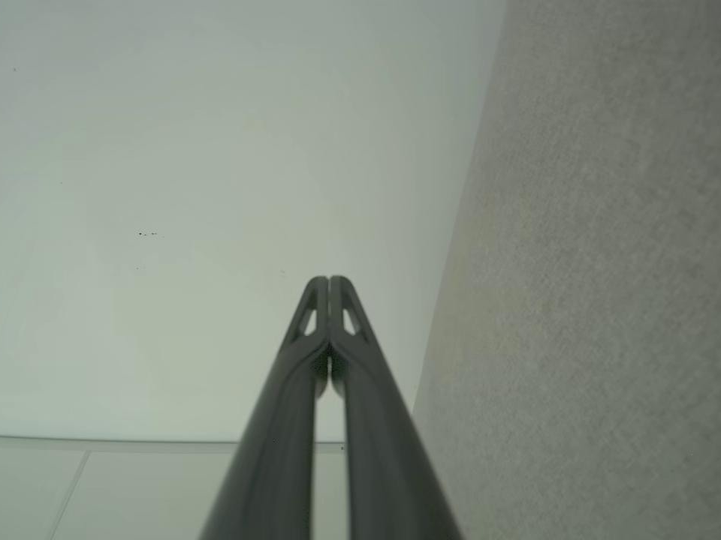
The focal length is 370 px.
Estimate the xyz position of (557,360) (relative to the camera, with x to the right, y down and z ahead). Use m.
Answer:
(0.112, 0.052, 0.219)

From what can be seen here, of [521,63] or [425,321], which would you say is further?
[425,321]

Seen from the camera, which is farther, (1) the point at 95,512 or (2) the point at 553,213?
(1) the point at 95,512

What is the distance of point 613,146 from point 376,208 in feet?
1.55

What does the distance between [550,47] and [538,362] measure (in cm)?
19.4

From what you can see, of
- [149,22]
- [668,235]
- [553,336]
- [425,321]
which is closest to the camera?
[668,235]

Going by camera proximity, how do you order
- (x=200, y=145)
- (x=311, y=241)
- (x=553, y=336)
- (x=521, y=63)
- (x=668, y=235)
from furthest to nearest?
(x=311, y=241)
(x=200, y=145)
(x=521, y=63)
(x=553, y=336)
(x=668, y=235)

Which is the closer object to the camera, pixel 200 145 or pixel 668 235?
pixel 668 235

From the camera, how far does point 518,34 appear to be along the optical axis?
0.895 feet

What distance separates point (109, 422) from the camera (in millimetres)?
850

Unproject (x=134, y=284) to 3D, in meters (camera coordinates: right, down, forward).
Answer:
(-0.428, 0.027, 0.653)

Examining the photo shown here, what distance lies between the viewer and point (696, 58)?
0.455 feet

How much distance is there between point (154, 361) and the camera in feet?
2.46

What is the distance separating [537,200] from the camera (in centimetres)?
24.0

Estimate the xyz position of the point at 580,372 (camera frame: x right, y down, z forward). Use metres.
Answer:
(0.115, 0.053, 0.201)

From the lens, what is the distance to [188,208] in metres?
0.61

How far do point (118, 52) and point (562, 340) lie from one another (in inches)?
25.26

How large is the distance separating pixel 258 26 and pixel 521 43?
377mm

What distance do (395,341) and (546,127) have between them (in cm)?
63.5

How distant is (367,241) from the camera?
676 millimetres

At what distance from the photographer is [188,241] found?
63.8 centimetres

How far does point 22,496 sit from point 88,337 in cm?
37.0

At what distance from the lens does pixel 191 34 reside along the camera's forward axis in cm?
48.1
